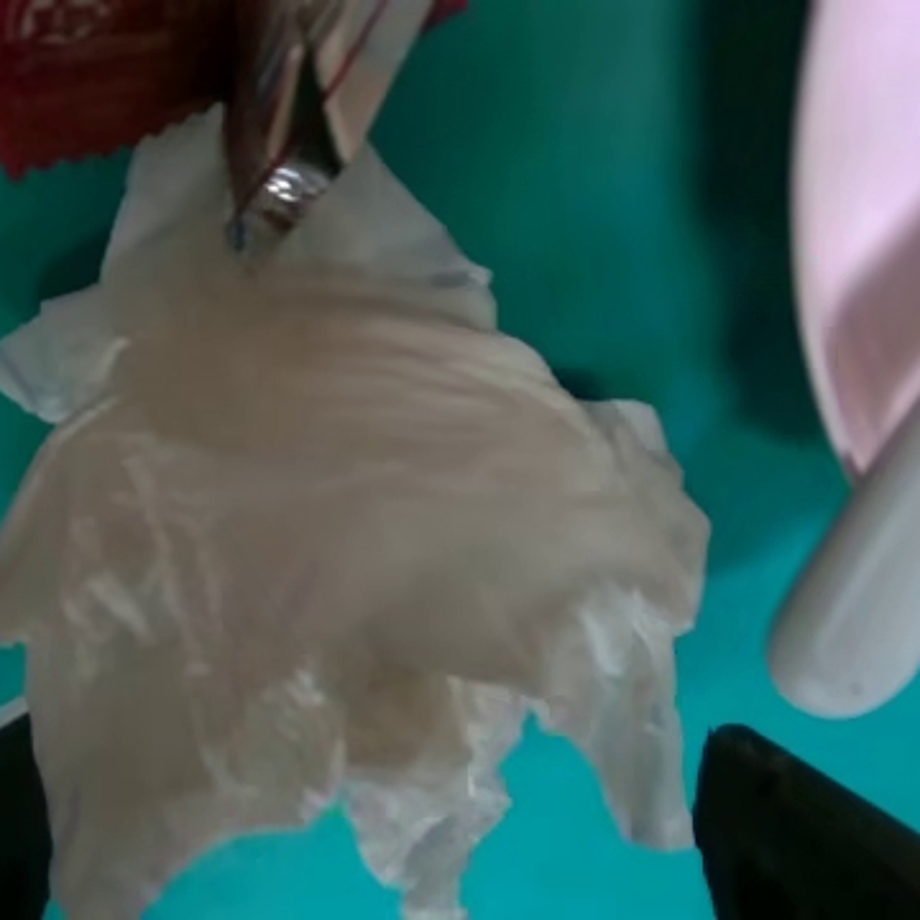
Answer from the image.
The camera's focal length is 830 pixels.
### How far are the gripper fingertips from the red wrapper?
I estimate 3.0in.

